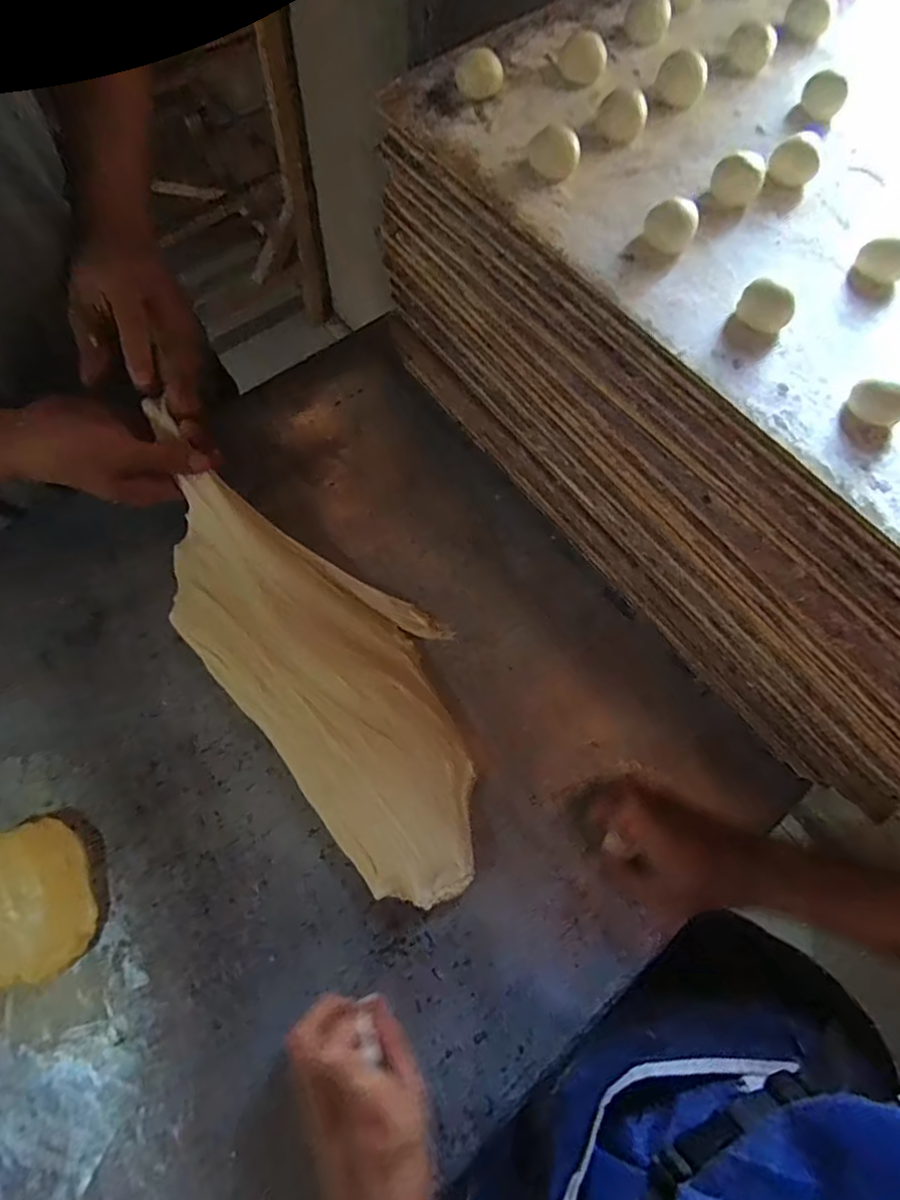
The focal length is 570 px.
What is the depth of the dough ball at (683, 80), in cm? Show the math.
Edges: (680, 49), (680, 111)
True size ≈ 4.5 cm
Size in pixels = 111 - 49 = 62 px
Distance from the camera = focal length × true size / size in pixels = 570 × 4.5 / 62 = 41.4 cm
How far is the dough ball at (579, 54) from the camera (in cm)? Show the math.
Edges: (582, 29), (582, 87)
True size ≈ 4.2 cm
Size in pixels = 87 - 29 = 58 px
Distance from the camera = focal length × true size / size in pixels = 570 × 4.2 / 58 = 41.3 cm
